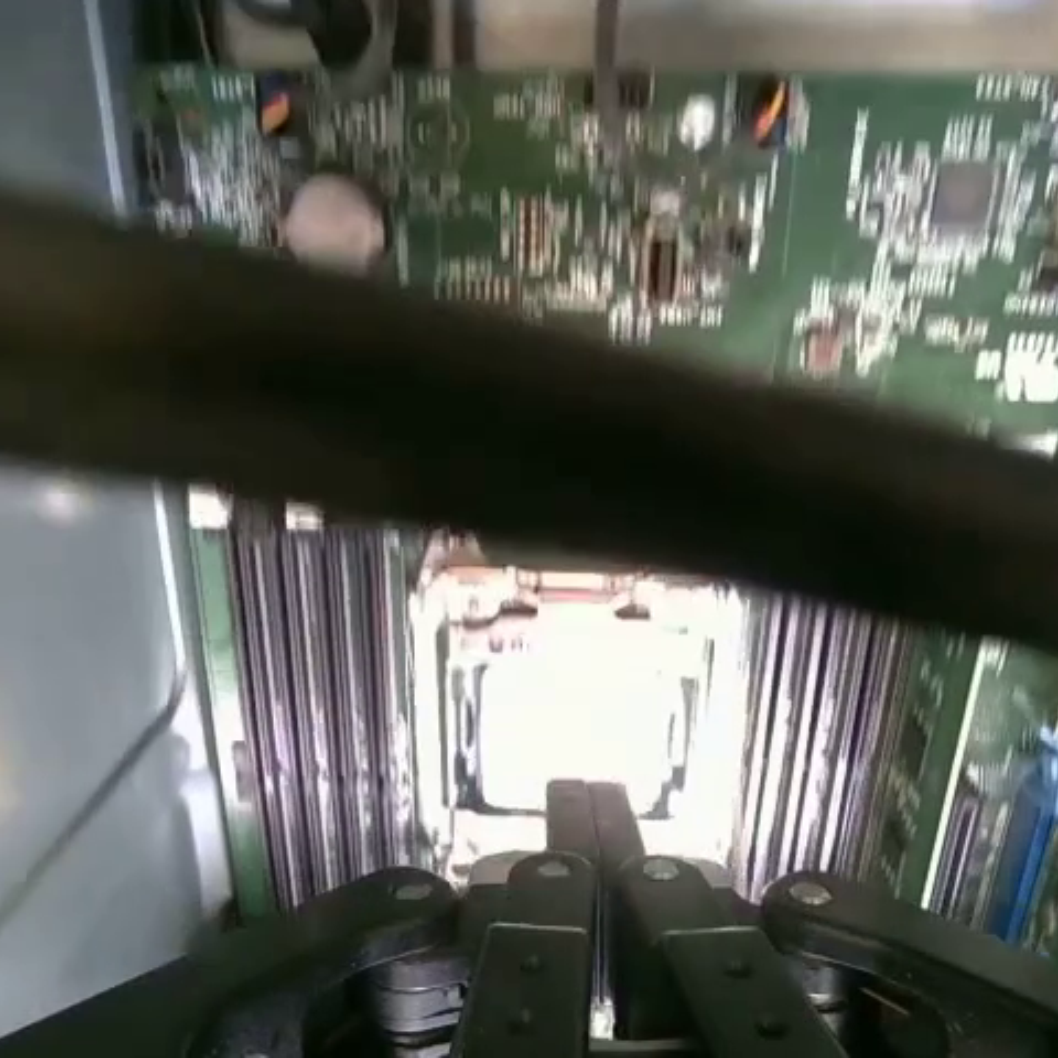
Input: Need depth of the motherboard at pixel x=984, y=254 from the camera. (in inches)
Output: 6.7 inches from the camera.
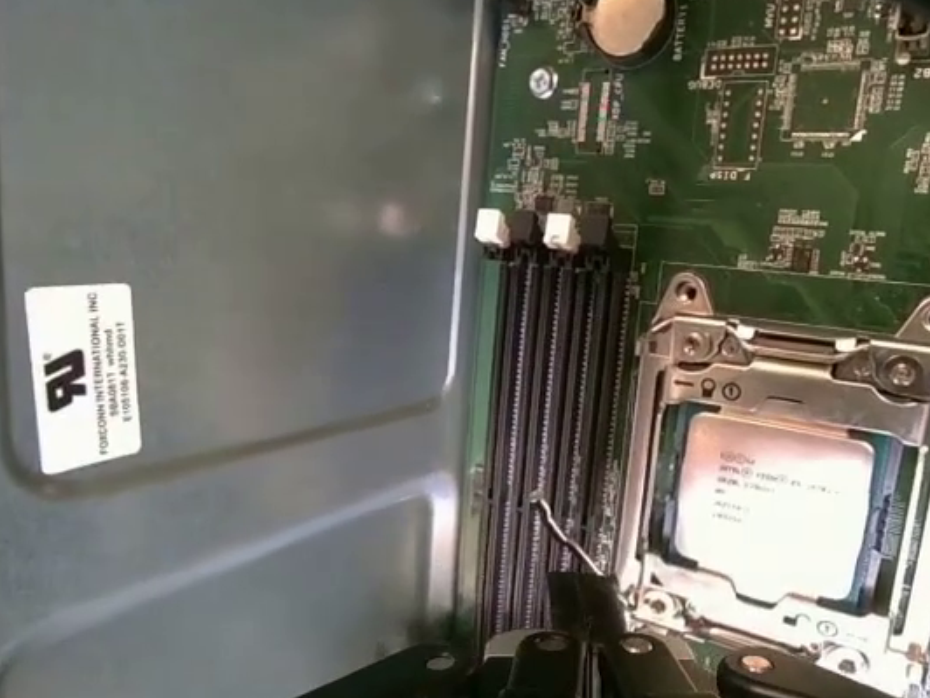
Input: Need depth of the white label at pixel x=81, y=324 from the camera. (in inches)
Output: 4.3 inches from the camera.
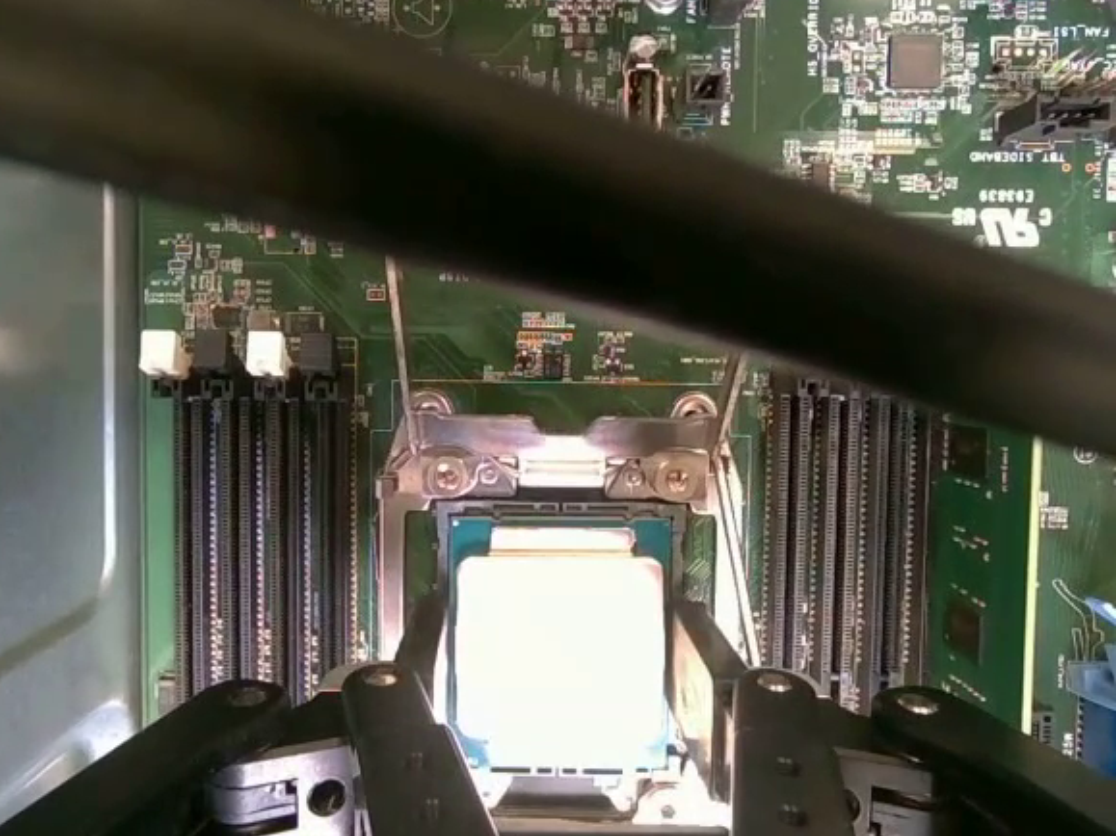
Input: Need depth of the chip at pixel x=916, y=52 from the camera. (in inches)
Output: 6.1 inches from the camera.
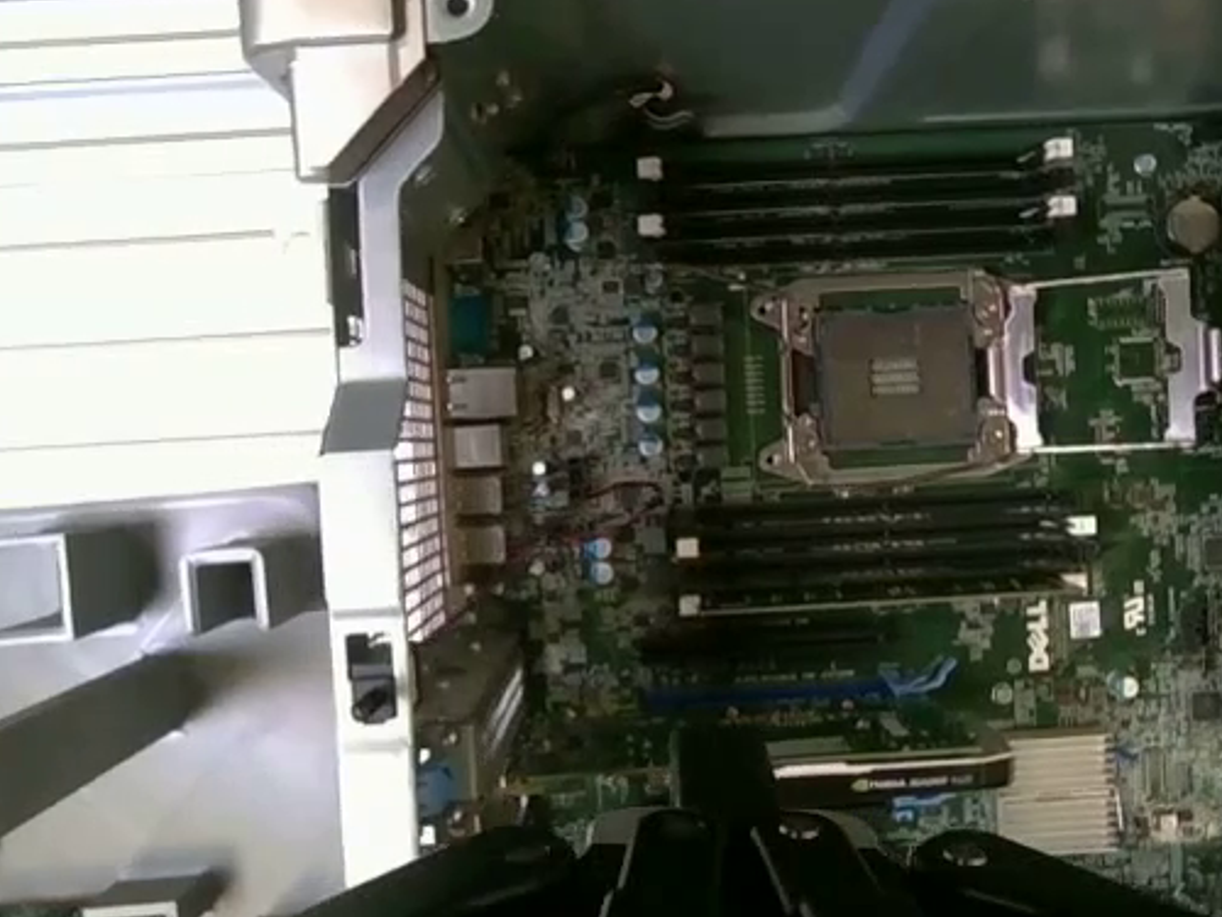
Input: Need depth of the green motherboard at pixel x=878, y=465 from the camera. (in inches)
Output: 14.1 inches from the camera.
